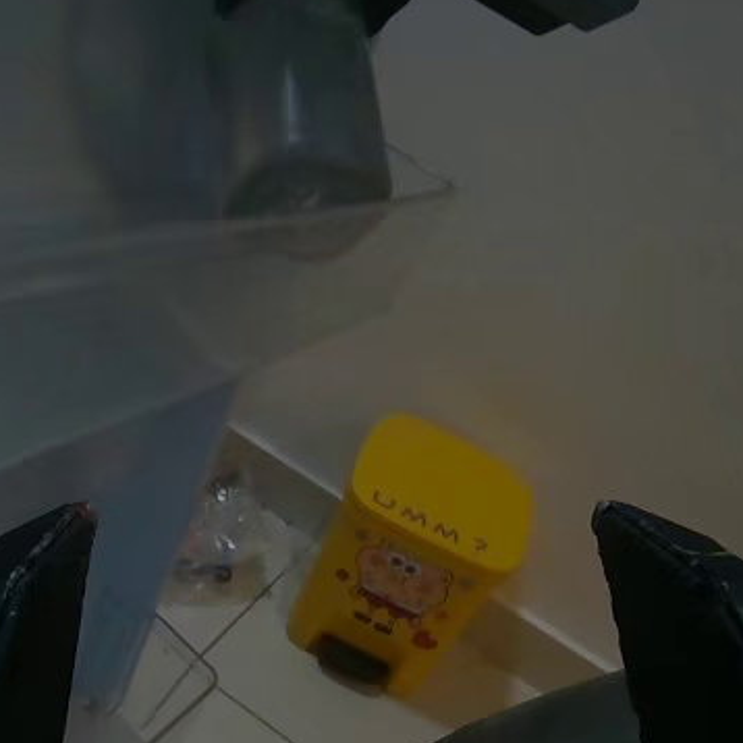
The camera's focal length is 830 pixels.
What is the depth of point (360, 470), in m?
1.00
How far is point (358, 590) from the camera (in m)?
1.03
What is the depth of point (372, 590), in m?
1.02
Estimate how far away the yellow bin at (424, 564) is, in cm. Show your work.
Actual size: about 20.3 cm
Edge pixels: (332, 525), (492, 593)
Size in the image = sqrt((492 - 332)^2 + (593 - 525)^2) = 174 px
Distance from the camera = focal length * actual size / size in the image = 830 * 20.3 / 174 = 96.8 cm
